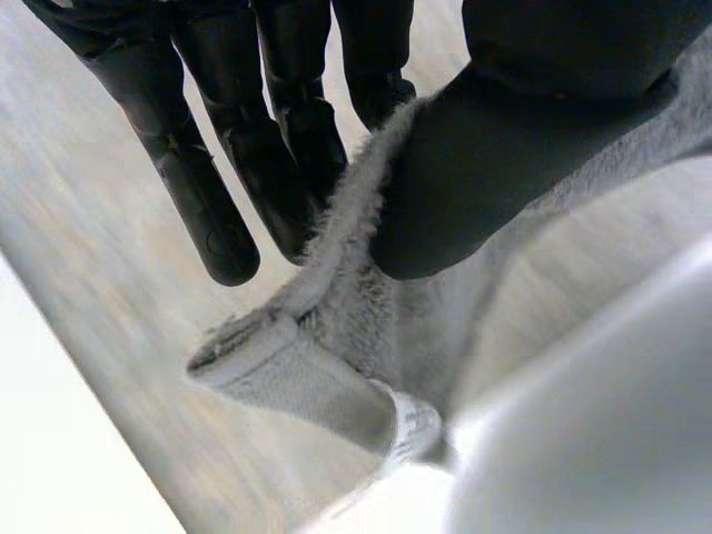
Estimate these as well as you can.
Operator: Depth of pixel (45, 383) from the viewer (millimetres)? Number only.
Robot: 527
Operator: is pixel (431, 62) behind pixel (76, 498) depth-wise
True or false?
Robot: True.
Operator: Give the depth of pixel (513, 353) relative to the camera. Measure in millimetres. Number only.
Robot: 611
